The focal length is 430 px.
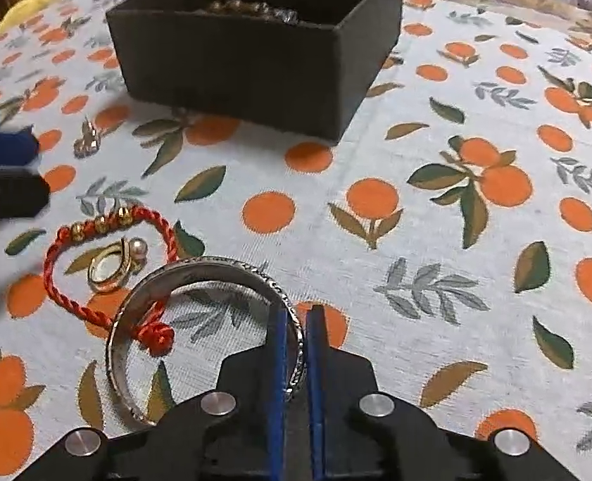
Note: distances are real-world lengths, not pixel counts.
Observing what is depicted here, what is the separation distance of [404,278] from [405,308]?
0.012m

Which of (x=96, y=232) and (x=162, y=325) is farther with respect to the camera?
(x=96, y=232)

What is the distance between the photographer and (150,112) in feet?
0.726

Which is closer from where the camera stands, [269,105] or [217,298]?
[217,298]

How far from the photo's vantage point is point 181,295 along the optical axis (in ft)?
0.488

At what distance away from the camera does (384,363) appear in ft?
0.424

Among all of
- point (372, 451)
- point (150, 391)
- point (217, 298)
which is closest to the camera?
point (372, 451)

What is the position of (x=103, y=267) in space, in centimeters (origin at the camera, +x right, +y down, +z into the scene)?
(-7.5, 1.1, 15.7)

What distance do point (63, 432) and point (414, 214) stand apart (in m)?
0.150

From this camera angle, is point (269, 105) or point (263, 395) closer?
point (263, 395)

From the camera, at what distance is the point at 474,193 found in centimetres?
17.0

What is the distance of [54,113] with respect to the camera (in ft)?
0.760

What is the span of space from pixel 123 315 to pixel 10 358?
0.053 meters

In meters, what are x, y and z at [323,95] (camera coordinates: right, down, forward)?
(0.012, -0.061, 0.176)

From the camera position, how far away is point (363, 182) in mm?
178

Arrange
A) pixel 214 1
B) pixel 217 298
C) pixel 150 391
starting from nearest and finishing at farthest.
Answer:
pixel 150 391 < pixel 217 298 < pixel 214 1

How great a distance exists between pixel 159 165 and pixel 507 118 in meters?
0.178

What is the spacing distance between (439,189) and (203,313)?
0.106 m

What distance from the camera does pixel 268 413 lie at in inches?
3.23

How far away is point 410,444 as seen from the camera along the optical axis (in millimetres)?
70

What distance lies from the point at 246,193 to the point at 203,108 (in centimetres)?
6.6

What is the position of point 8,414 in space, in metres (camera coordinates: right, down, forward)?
(-0.100, 0.063, 0.119)

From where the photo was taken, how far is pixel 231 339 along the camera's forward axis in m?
0.137
